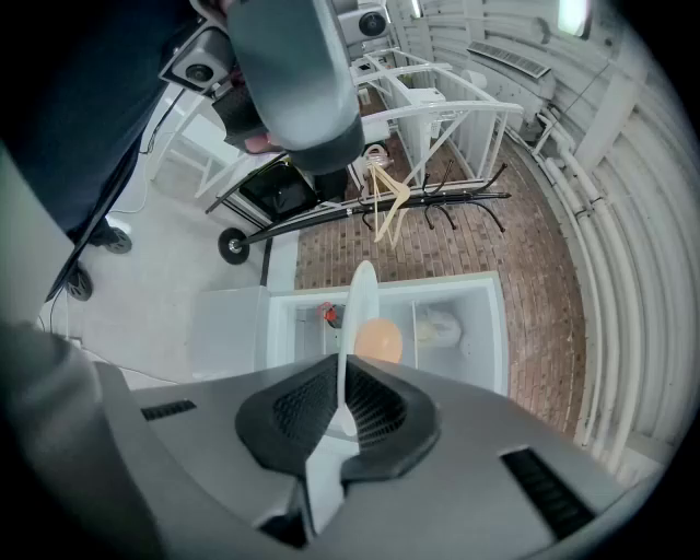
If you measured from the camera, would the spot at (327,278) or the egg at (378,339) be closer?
The egg at (378,339)

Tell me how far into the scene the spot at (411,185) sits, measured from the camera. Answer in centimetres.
Approx. 109.0cm

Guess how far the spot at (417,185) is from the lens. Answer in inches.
Approx. 42.6in

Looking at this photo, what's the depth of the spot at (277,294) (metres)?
Approx. 0.652m

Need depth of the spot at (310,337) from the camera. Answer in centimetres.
Approx. 69.0cm

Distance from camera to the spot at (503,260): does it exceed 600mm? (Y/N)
Y

